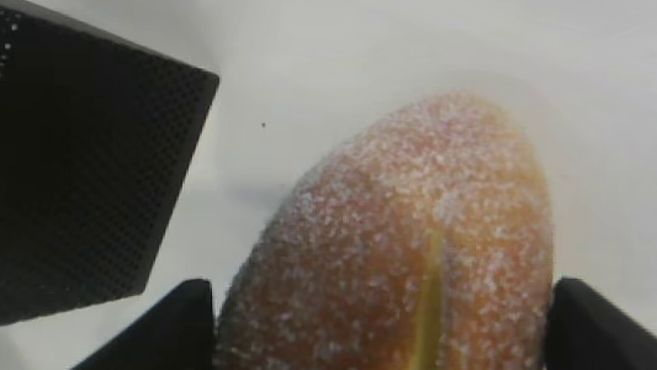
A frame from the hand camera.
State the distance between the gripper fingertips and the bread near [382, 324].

Approximately 2.2 cm.

